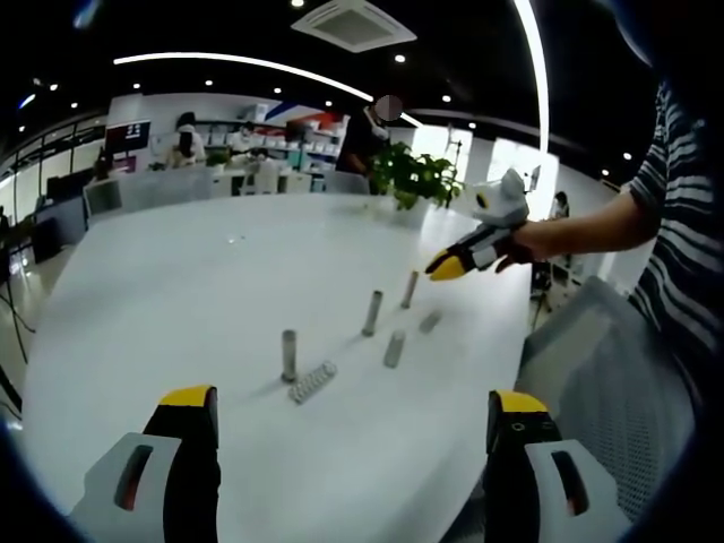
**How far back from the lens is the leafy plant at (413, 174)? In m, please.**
0.834 m

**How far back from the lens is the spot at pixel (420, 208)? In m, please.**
0.873 m

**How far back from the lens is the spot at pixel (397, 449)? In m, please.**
0.158 m

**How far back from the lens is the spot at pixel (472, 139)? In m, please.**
3.888 m

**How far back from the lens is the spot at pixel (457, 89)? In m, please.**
2.914 m

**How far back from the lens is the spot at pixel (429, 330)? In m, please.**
0.317 m

